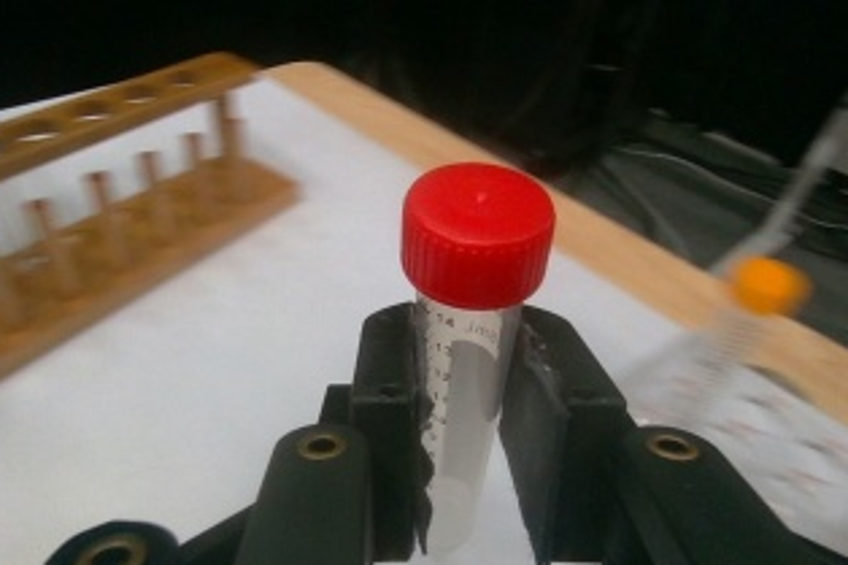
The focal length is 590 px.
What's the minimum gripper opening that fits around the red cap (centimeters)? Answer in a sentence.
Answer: The physical width of the red cap comes out to 1.7 centimetres.
